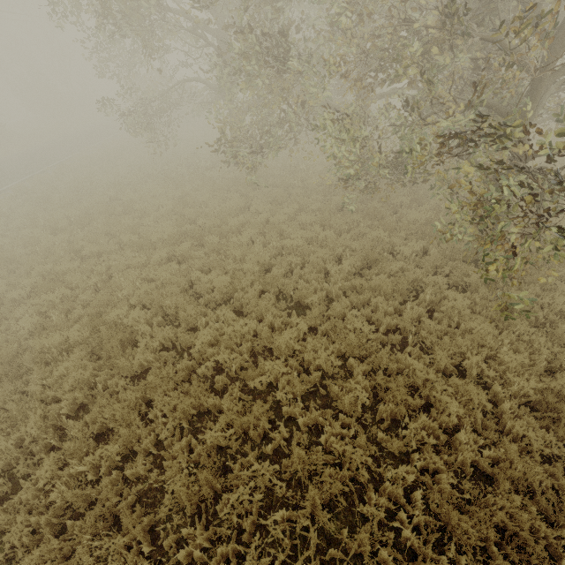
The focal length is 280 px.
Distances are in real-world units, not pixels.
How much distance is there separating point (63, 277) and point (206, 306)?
4975 millimetres

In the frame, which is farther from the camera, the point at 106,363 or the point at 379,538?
the point at 106,363

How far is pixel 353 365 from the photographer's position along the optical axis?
19.1ft

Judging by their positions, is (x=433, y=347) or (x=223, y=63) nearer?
(x=433, y=347)

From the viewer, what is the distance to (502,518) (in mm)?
3635

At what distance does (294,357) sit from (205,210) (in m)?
8.09

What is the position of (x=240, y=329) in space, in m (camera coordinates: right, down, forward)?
(-0.96, 1.08, 6.48)

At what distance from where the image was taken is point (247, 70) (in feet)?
25.6

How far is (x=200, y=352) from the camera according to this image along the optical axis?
6.44m

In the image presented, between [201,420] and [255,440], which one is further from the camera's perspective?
[201,420]

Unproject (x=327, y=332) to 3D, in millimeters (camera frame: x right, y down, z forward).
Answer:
(1065, 1191, 6746)

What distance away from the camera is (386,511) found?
163 inches

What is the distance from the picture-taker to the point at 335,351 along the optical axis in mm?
5941

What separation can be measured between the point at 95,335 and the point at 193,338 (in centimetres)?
231

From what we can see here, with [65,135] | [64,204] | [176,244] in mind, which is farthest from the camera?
[65,135]

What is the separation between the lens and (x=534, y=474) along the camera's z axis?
4109mm

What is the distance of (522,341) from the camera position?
5.86 meters

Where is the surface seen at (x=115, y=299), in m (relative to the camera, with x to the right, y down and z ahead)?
(-4.57, 0.47, 7.72)

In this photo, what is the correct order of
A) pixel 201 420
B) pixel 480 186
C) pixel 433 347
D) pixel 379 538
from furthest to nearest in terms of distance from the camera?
1. pixel 433 347
2. pixel 201 420
3. pixel 480 186
4. pixel 379 538

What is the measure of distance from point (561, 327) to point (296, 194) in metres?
9.16

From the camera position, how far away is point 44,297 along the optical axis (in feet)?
25.9
